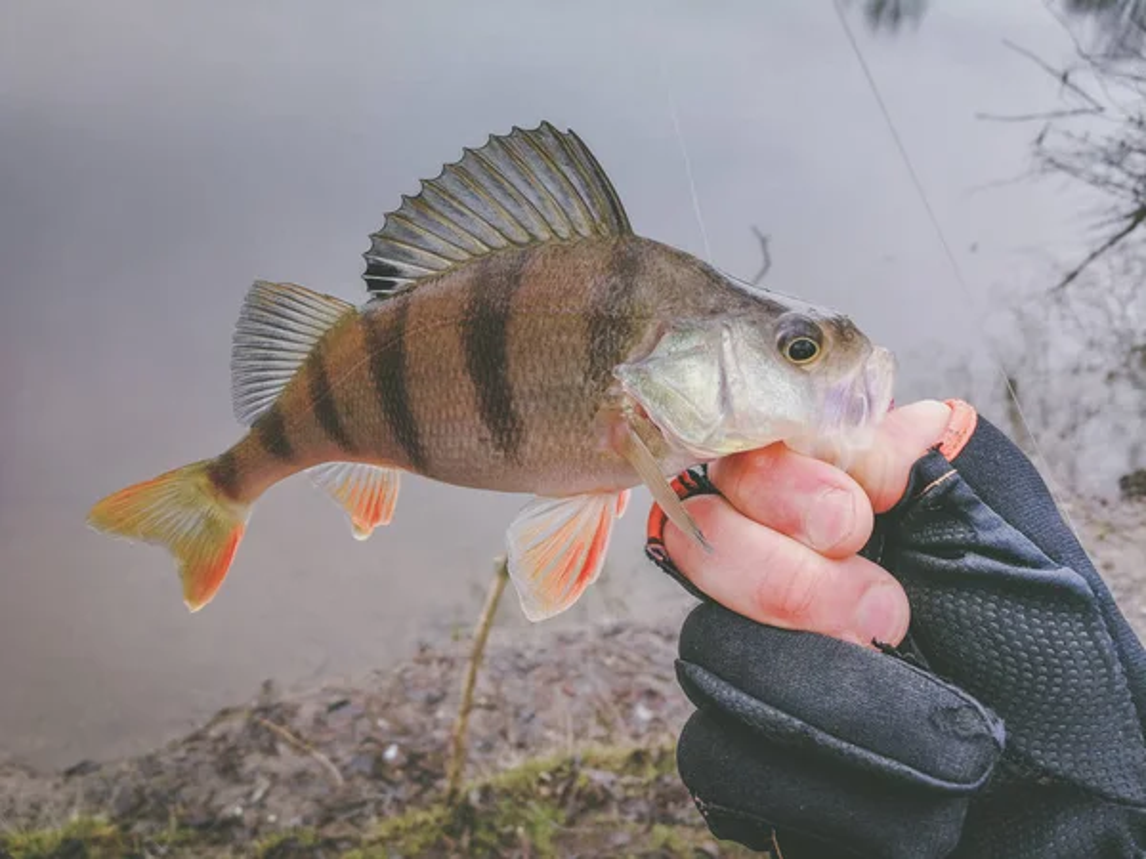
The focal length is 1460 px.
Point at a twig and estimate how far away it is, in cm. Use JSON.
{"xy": [472, 682], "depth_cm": 120.3}
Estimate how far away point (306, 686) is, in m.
1.533
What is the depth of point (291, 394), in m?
0.619
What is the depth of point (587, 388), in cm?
57.3
